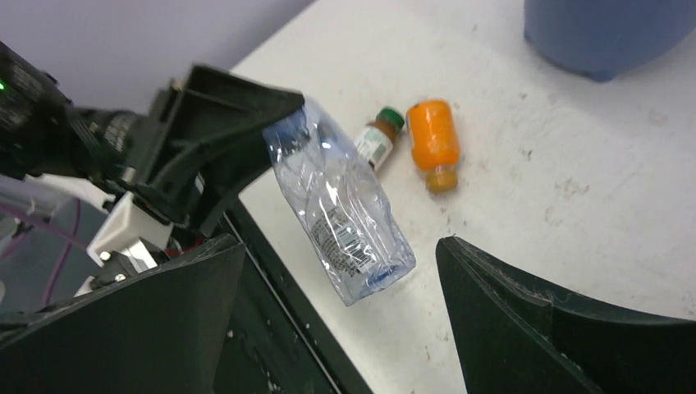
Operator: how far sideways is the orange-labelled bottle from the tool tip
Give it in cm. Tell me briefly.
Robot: Close to 11.9 cm to the right.
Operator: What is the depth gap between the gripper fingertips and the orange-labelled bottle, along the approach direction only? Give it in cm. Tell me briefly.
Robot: Roughly 25.4 cm ahead of the tips.
